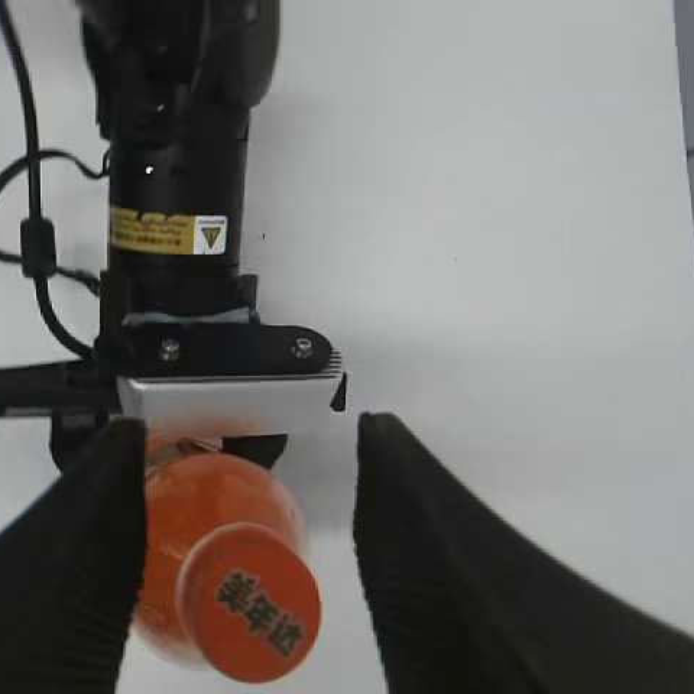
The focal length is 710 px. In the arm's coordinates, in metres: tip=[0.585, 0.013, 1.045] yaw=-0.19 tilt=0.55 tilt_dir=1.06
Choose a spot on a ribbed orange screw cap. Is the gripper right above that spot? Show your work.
Ribbed orange screw cap: pixel (260, 618)
Going straight down, the gripper lands at: (187, 434)
Gap right in the image ~ 0.007 m
Gap up in the image ~ -0.033 m
Image right, in the arm's axes = (cos(yaw), sin(yaw)) = (cos(-0.19), sin(-0.19)) = (0.982, -0.189)
Image up, in the arm's axes = (-sin(yaw), cos(yaw)) = (0.189, 0.982)
Move = gap right * image right + gap up * image up = 0.007 * (0.982, -0.189) + (-0.033) * (0.189, 0.982) = (0.001, -0.034) m
Goal = tip + move = (0.585, 0.013) + (0.001, -0.034) = (0.586, -0.021) m
Distance to move = sqrt(0.001**2 + (-0.034)**2) = 0.034 m
Lined up (within 0.02 m)? 0.034 >= 0.02, so no
